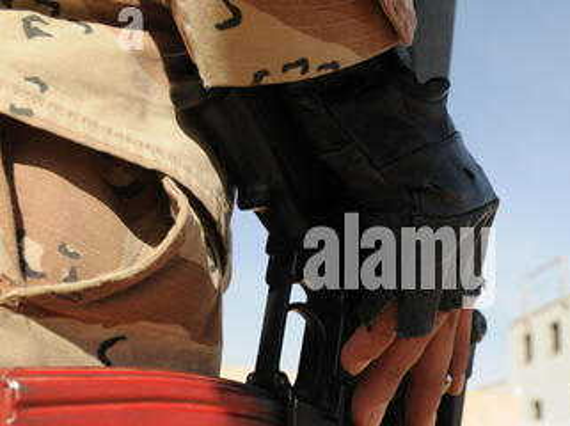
Q1. Range to the black fingerless glove in mm? Return JSON.
A1. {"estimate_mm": 633}

